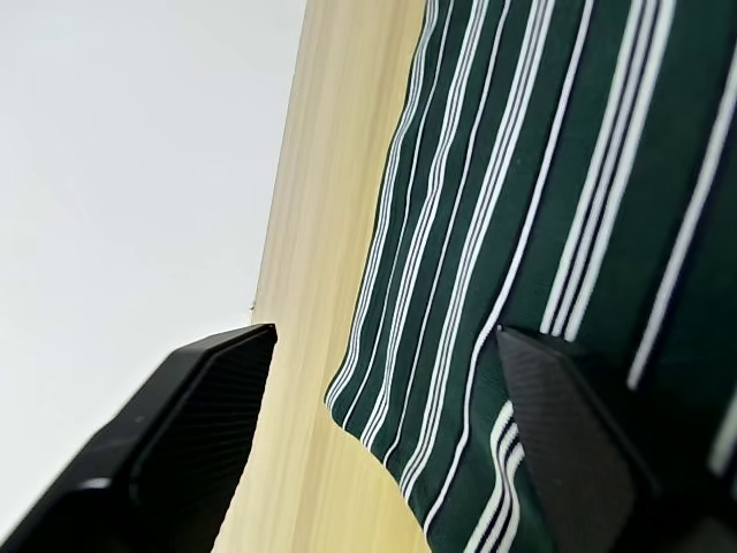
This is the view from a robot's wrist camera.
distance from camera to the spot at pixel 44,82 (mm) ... 497
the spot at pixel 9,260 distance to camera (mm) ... 513
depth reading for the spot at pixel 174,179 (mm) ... 586
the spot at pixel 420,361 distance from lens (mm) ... 149
